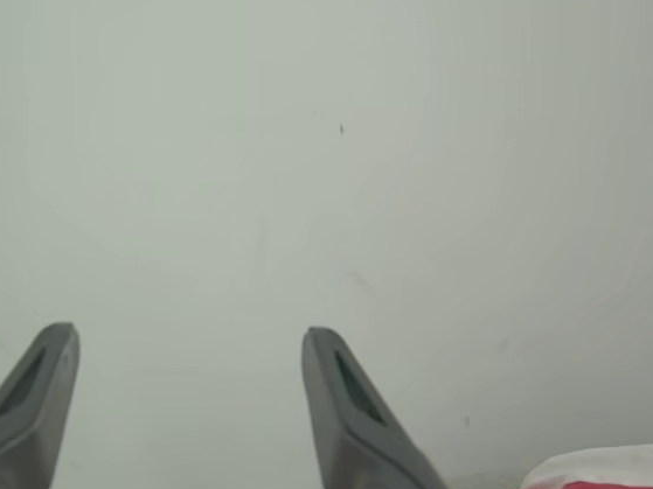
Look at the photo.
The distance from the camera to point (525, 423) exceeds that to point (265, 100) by 4 in.
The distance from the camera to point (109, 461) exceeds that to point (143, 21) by 3 in.
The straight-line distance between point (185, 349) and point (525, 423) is 16 in.
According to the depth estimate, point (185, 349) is 25 in from the camera.
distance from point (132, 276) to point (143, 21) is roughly 11 in
